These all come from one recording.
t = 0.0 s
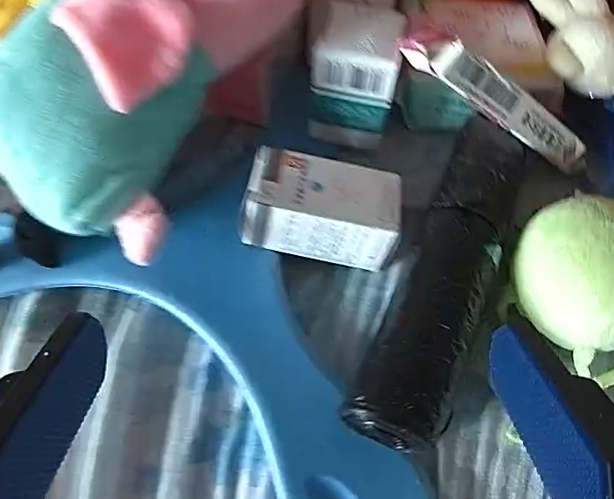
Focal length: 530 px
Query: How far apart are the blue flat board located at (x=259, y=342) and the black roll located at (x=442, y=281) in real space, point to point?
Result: ~0.071 m
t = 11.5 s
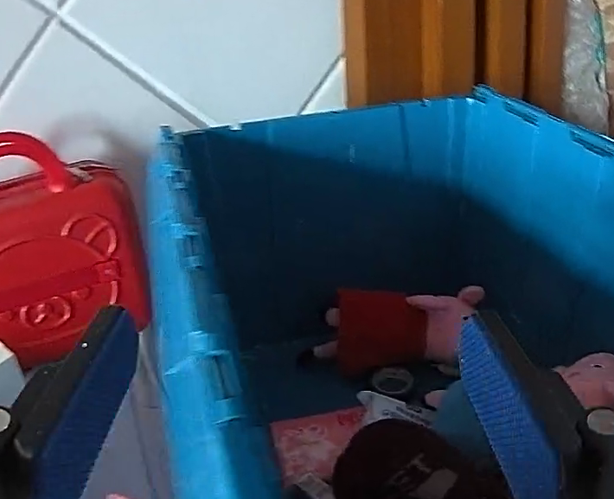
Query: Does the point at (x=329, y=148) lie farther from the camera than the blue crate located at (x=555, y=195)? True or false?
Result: true
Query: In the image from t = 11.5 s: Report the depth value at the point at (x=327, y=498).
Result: ~0.405 m
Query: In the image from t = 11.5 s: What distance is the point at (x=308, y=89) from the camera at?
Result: ~0.849 m
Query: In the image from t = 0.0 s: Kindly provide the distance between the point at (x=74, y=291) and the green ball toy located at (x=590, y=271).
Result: ~0.211 m
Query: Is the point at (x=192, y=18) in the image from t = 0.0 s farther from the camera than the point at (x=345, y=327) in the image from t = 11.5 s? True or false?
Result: false
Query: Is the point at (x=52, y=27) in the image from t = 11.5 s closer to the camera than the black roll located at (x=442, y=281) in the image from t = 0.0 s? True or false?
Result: false
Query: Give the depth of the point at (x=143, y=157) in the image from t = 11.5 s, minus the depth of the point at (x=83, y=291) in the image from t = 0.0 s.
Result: 0.536 m
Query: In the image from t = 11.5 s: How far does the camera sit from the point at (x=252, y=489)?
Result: ~0.165 m
